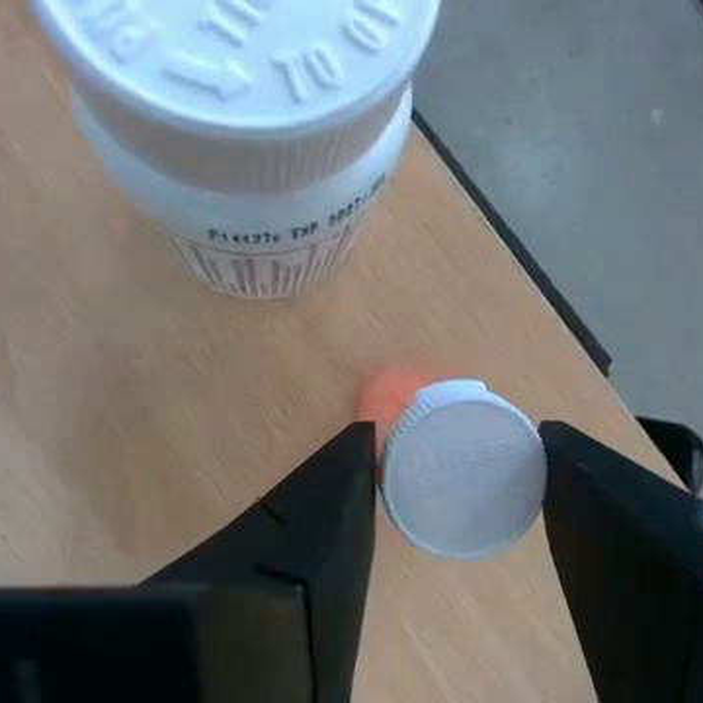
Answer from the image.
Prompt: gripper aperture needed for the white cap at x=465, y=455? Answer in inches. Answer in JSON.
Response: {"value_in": 1.1}

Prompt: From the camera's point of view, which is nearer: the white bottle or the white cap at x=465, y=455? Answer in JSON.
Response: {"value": "white bottle"}

